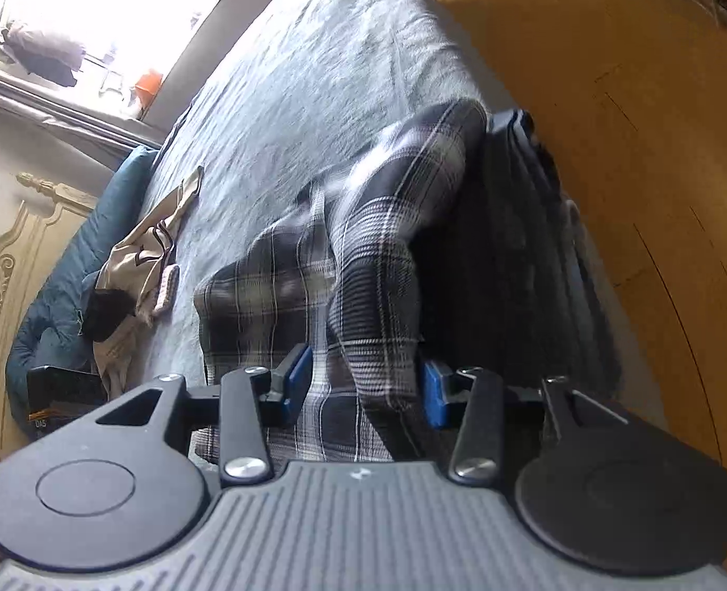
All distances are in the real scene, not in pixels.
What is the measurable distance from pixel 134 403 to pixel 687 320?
772 millimetres

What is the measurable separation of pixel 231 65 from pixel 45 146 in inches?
69.82

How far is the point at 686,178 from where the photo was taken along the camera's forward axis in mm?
551

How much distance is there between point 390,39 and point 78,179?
2403mm

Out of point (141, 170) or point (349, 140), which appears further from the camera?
point (141, 170)

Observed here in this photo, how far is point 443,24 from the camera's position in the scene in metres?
0.470

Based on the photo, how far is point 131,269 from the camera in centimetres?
92.9

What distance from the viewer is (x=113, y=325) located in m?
0.940

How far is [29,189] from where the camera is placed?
1690 mm

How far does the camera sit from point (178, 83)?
194.7 centimetres

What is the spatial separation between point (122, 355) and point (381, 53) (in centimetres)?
105.0

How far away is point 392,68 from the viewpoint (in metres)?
0.462

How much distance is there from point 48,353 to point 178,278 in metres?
0.942

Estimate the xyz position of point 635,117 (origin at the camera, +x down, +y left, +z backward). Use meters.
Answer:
(-0.381, -0.606, -0.650)

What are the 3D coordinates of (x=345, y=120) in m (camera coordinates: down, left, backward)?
(-0.233, 0.024, -0.488)

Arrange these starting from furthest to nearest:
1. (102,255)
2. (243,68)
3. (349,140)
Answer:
(102,255)
(243,68)
(349,140)

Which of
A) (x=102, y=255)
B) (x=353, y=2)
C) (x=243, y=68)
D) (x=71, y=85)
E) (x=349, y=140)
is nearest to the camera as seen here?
(x=349, y=140)

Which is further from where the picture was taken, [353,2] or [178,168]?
[178,168]

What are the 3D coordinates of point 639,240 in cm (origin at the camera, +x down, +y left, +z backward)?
(-9.7, -54.0, -62.6)

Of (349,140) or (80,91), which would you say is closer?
(349,140)

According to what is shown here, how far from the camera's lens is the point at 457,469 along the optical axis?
0.062 m

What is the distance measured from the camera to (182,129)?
4.455 feet

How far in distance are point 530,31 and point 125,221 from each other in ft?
5.771
